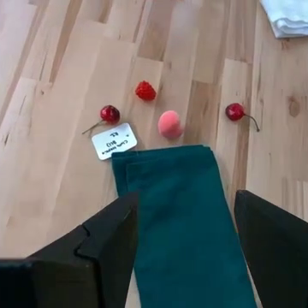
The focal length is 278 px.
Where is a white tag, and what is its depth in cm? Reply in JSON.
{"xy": [115, 141], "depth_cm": 34.5}
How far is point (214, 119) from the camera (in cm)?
37.6
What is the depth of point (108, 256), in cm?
6.5
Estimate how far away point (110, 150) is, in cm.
34.0
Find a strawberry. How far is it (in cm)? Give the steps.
Pixel: (145, 89)
Opposite edges: (137, 83), (153, 99)
Size in the image = sqrt((153 - 137)^2 + (99 - 83)^2) = 23 px
Real size: about 2.8 cm
Depth = focal length * real size / size in the image = 278 * 2.8 / 23 = 33.8 cm
